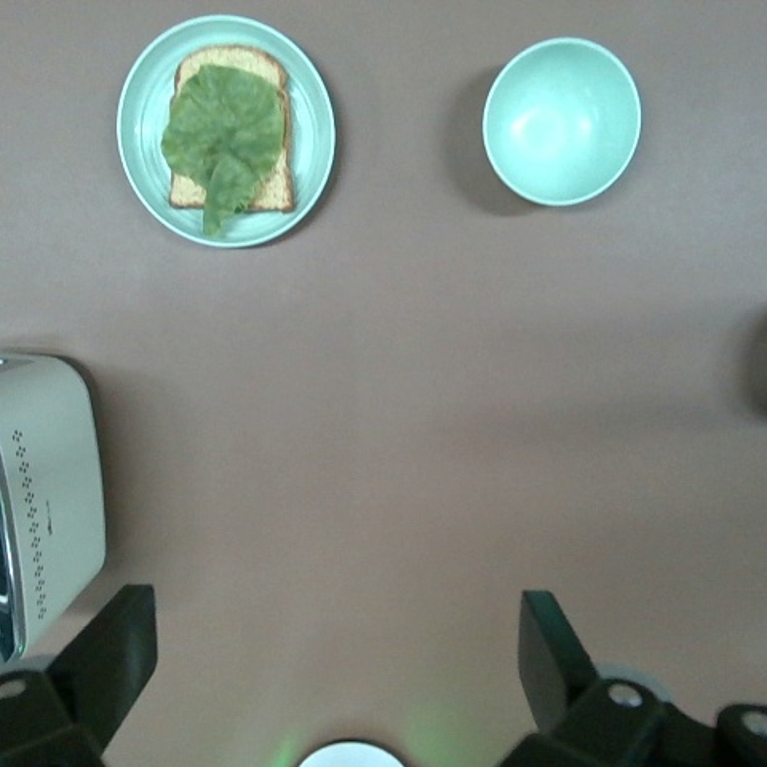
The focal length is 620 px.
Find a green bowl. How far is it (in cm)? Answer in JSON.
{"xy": [561, 115], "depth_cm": 56.7}
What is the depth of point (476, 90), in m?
0.57
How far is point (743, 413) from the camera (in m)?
0.63
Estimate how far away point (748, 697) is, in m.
0.69
